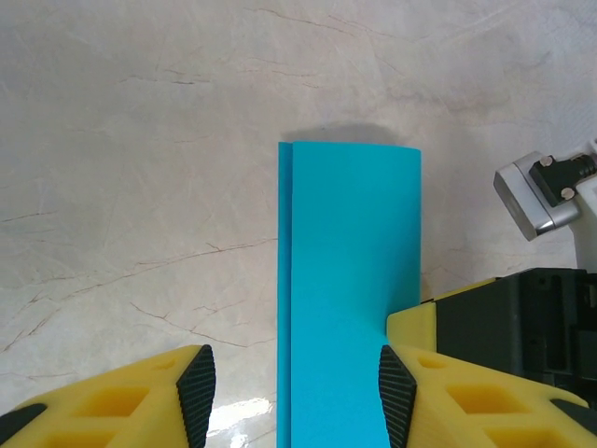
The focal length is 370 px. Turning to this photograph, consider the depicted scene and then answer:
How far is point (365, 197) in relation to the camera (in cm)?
21.4

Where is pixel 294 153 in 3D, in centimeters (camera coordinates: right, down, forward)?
(0.1, -3.9, 19.9)

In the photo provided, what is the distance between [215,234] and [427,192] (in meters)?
0.159

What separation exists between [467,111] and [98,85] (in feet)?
0.852

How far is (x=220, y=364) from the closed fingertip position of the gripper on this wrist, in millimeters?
98

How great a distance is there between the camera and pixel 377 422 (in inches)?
8.37

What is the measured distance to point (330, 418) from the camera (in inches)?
8.01

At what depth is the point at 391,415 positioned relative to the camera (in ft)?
0.280

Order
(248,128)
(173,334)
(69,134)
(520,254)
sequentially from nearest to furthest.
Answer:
(69,134) → (173,334) → (248,128) → (520,254)

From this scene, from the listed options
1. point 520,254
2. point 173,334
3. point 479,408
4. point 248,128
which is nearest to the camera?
point 479,408

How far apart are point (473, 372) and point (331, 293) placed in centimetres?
13.4

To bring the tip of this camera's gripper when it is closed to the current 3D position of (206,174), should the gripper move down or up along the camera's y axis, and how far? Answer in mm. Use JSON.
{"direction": "up", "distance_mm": 60}

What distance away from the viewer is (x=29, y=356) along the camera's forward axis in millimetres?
137

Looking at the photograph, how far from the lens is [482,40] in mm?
299

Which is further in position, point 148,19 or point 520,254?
point 520,254

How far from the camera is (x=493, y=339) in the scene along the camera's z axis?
15.6 centimetres

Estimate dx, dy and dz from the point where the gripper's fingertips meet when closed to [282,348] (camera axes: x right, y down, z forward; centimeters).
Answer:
(-0.7, 3.1, 10.2)

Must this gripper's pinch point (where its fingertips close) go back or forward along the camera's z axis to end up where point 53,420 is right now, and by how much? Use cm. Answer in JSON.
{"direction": "back", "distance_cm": 3.4}

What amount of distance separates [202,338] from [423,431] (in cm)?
12.7

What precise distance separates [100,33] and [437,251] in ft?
0.787

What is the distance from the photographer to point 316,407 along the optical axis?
20.1 cm

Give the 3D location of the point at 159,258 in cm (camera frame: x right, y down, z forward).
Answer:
(-6.0, 1.5, 16.3)

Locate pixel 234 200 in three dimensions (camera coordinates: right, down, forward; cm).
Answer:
(-2.9, -1.2, 18.2)

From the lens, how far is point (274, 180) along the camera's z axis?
7.66 inches

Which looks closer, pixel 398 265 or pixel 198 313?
pixel 198 313

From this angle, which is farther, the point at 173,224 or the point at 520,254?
the point at 520,254

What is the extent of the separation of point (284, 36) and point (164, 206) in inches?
4.45
